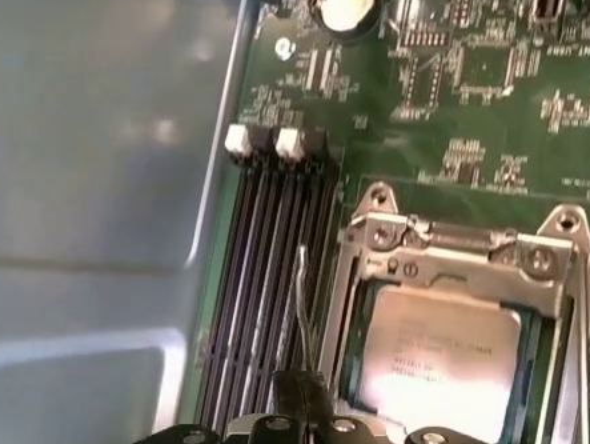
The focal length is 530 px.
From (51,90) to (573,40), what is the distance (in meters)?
0.149

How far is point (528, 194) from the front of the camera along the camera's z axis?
0.160 metres

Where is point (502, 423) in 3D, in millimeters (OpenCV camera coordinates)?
(58, 56, 150)

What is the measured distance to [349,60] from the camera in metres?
0.188

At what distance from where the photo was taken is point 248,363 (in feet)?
0.621

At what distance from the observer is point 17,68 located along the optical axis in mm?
122

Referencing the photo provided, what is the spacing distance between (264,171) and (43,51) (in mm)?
84

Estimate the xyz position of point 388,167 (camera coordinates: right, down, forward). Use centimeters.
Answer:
(3.1, -1.8, 17.8)

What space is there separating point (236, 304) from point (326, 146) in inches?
2.64

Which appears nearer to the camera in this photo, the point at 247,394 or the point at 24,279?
the point at 24,279

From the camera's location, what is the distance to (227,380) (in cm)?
19.2

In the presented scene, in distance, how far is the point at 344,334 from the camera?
17.2 centimetres

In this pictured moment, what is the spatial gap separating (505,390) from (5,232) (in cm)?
14.0

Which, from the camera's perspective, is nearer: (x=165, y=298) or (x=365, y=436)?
(x=365, y=436)

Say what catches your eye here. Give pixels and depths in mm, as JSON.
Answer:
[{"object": "motherboard", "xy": [460, 50], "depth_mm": 173}]

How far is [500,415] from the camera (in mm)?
151

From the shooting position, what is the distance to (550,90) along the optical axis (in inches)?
6.34
